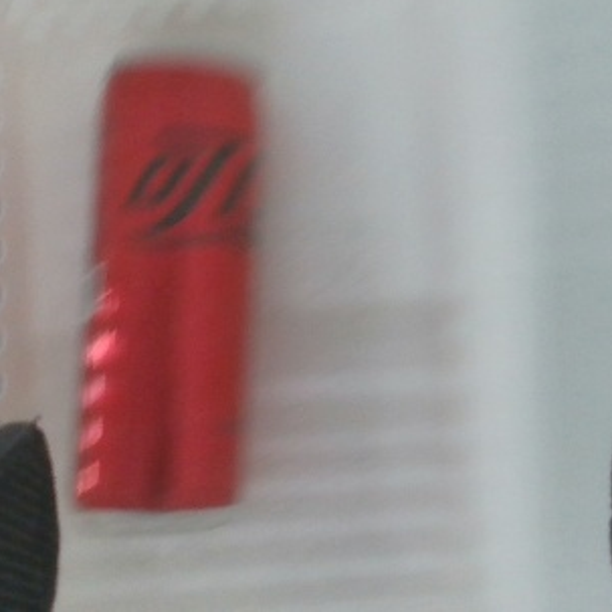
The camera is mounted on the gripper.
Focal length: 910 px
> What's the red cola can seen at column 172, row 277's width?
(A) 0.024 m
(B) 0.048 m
(B) 0.048 m
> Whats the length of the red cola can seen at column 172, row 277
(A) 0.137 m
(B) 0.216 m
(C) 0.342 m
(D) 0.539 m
(A) 0.137 m
